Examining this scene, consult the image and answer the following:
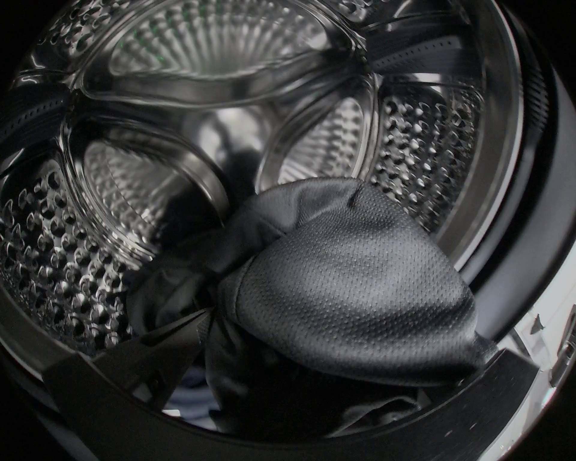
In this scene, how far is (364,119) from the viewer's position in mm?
237

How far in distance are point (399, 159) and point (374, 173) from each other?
61 mm

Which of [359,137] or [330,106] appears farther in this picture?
[359,137]

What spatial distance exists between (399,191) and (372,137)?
0.118 metres

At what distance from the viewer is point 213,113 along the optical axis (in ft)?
0.403

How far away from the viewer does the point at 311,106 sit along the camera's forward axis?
17.5 centimetres

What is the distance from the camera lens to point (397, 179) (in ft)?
0.764

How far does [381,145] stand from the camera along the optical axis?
246mm

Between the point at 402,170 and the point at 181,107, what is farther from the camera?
the point at 402,170

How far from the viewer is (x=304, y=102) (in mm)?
165

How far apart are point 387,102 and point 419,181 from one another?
0.149m

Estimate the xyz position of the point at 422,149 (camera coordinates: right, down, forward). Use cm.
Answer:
(20.8, -12.4, 17.5)

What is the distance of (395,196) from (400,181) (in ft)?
0.094

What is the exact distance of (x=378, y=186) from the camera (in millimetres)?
270

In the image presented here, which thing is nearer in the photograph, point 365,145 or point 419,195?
point 419,195

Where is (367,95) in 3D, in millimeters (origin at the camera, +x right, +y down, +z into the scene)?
(139, -232, 198)

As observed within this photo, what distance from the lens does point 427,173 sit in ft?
0.590
